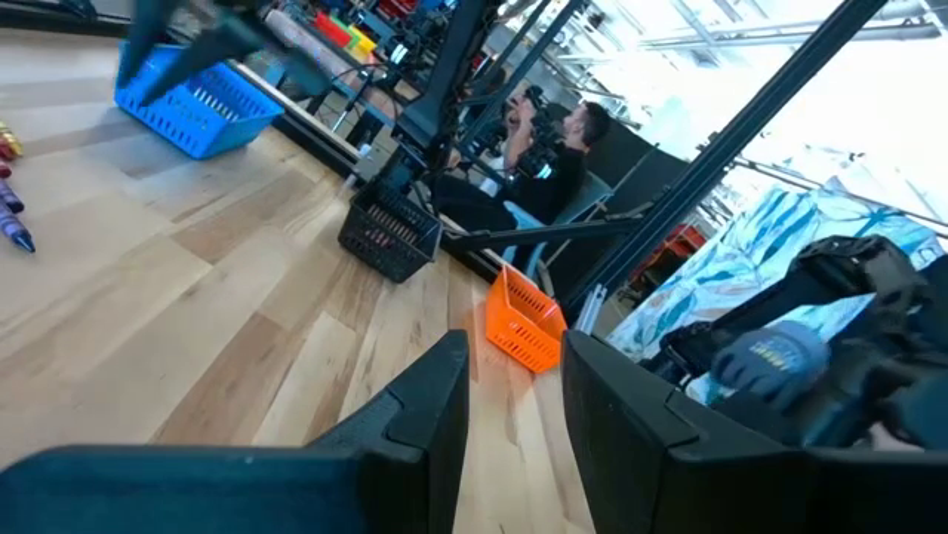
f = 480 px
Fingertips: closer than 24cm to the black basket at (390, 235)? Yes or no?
No
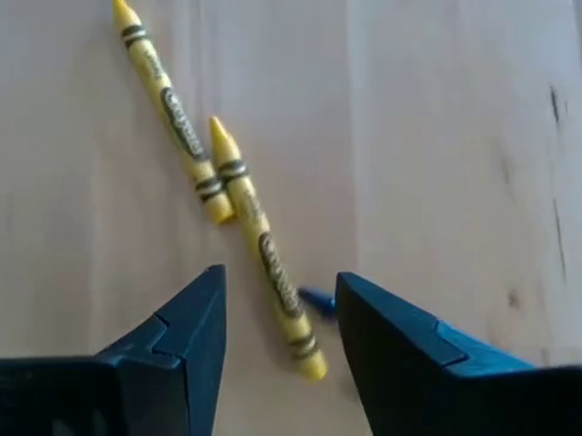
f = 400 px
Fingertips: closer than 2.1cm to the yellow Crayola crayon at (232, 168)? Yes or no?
No
